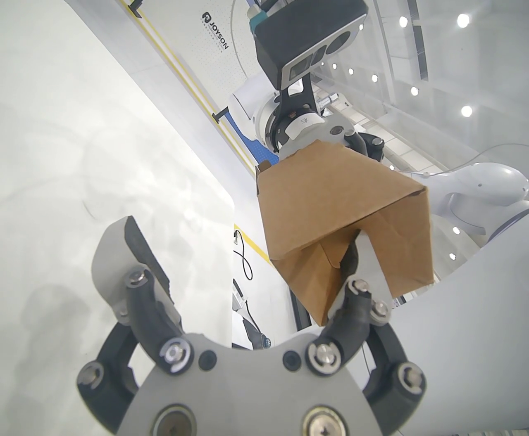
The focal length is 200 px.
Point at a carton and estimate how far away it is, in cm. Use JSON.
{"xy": [338, 205], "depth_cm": 10.4}
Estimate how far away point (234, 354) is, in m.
0.058
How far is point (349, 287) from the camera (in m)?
0.081
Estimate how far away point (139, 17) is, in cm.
200.4
